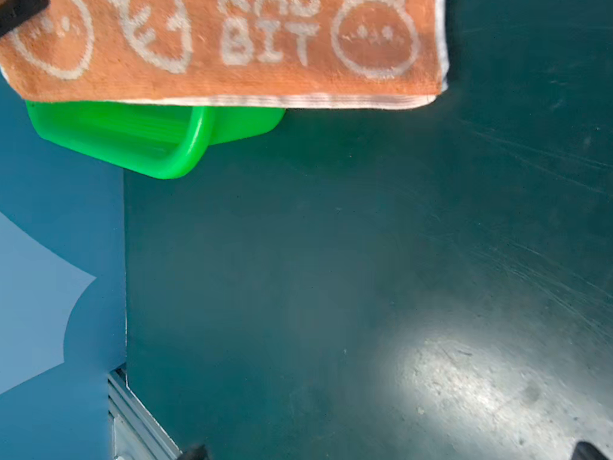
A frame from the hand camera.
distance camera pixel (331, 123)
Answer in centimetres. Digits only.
31
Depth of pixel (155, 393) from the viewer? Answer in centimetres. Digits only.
61
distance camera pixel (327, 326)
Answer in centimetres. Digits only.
33
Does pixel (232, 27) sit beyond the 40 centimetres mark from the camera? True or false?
False.
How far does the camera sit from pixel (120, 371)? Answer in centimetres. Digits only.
73
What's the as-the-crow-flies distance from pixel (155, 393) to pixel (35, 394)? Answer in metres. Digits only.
0.20
